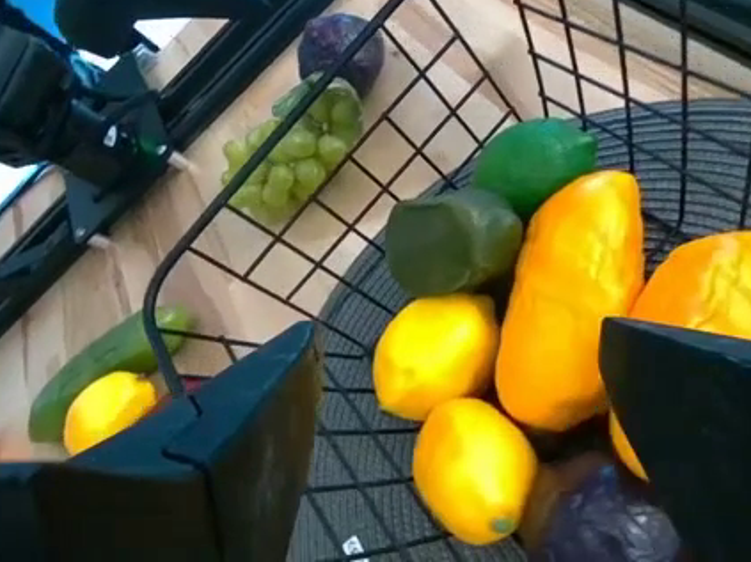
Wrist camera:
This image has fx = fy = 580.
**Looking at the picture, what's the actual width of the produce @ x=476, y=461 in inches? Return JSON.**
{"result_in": 2.0}

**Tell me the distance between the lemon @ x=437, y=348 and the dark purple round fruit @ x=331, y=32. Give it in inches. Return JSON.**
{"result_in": 9.5}

